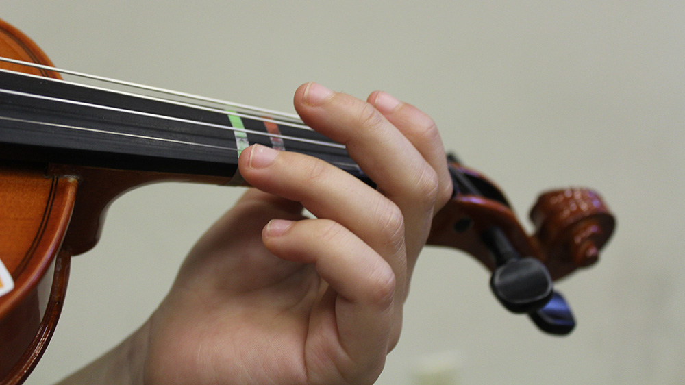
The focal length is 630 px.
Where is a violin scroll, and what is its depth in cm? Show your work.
Pixel: (520, 250)
Edges: (446, 205), (588, 265)
Size in the image = √((588 - 446)² + (265 - 205)²) = 154 px
Real size ≈ 5.8 cm
Distance from the camera = focal length · real size / size in the image = 630 · 5.8 / 154 = 23.7 cm
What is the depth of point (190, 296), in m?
0.205
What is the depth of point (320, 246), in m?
0.162
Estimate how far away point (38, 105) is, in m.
0.154
